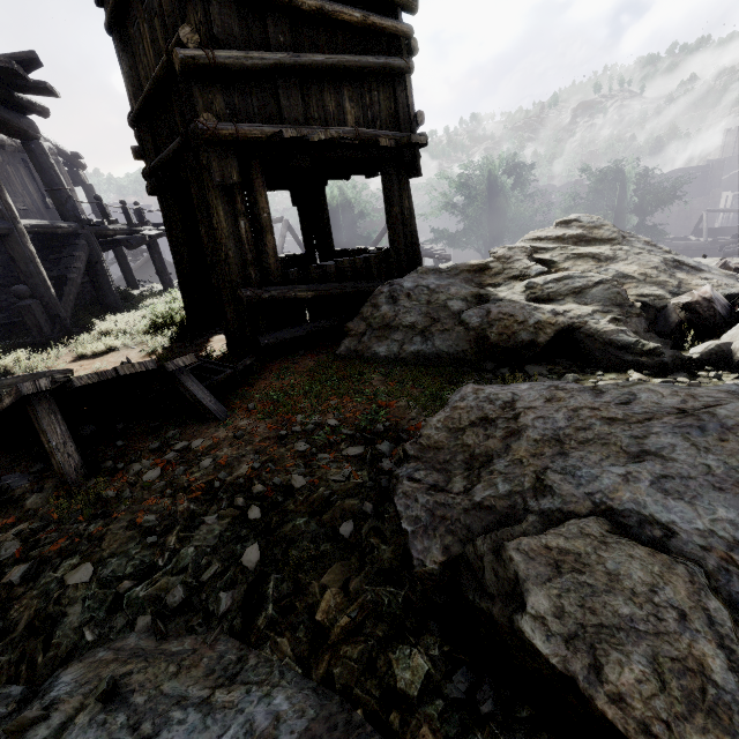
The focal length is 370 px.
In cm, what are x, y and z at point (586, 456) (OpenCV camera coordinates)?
(93, 37, 159)

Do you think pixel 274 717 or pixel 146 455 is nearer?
pixel 274 717

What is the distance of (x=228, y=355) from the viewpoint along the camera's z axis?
5422 millimetres

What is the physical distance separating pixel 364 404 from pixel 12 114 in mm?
10256

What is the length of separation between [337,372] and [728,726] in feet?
12.0

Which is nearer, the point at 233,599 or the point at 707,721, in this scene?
the point at 707,721

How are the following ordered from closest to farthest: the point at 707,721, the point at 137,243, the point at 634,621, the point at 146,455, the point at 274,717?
1. the point at 707,721
2. the point at 634,621
3. the point at 274,717
4. the point at 146,455
5. the point at 137,243

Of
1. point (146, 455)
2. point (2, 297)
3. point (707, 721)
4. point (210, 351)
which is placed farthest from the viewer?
point (2, 297)

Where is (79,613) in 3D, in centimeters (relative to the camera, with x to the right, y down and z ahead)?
(-163, 137, 208)

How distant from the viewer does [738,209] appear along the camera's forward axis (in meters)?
40.6

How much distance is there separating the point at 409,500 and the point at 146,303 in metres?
12.1

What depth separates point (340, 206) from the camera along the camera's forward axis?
39.9m

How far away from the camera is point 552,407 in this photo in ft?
6.27

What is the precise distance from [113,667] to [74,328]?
1001cm

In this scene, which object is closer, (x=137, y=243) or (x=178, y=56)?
(x=178, y=56)

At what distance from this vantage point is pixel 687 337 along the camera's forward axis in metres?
4.15

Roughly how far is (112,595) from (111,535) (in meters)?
0.48

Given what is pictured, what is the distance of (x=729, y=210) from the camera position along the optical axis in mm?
40969

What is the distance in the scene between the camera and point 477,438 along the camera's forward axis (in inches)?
76.2

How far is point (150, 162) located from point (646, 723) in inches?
331

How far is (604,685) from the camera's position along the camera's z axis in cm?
94

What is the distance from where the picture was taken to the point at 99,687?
166 cm

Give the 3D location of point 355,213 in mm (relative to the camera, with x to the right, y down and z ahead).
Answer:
(-1648, -17864, 42188)
